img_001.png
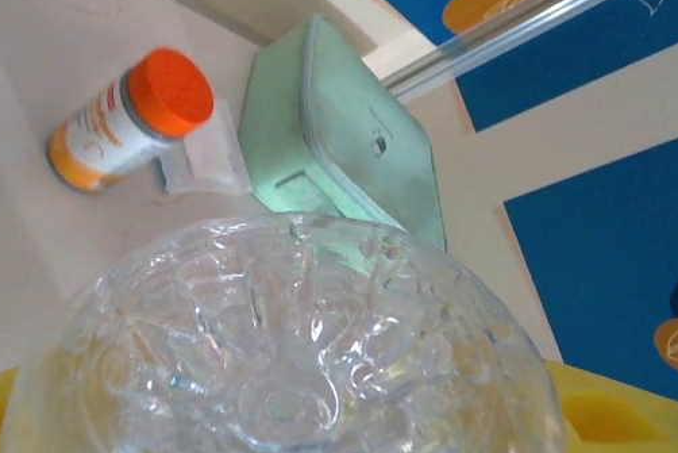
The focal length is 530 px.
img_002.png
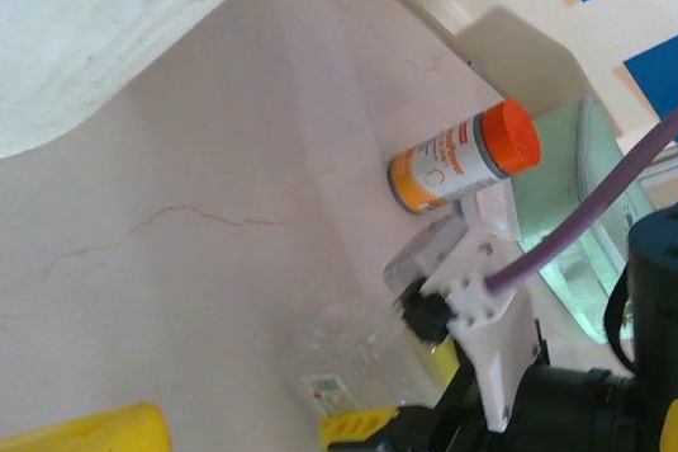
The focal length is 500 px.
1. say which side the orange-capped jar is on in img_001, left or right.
left
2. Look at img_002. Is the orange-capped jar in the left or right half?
right
